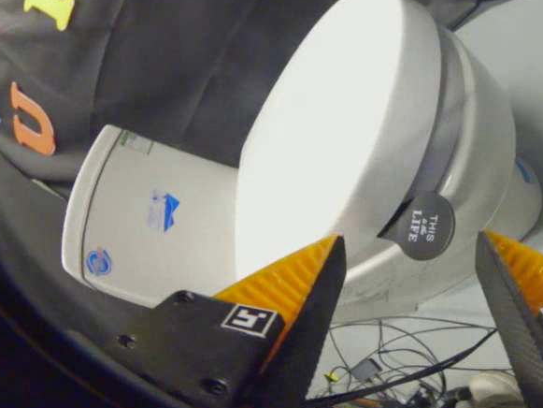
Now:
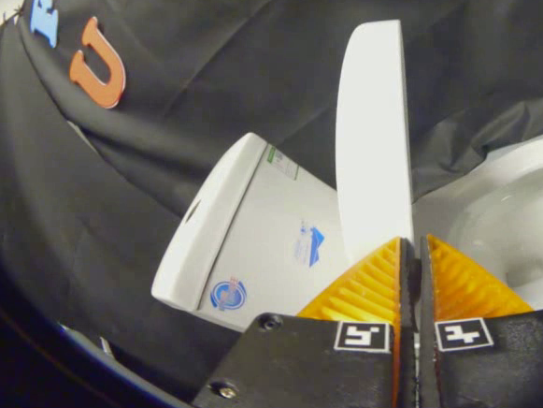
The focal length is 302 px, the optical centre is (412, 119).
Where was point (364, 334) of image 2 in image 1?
on the gripper
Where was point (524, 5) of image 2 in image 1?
out of view
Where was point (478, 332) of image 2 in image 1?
on the gripper
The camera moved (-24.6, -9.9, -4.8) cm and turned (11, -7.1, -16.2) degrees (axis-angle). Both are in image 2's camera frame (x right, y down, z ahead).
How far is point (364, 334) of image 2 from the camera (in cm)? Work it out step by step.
Match in image 1: it moves with the camera, so can't triangulate
Depth by eye ~ 5.8 cm
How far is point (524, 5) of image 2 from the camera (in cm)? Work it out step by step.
Match in image 1: out of view, so can't triangulate
Depth by eye ~ 83.9 cm
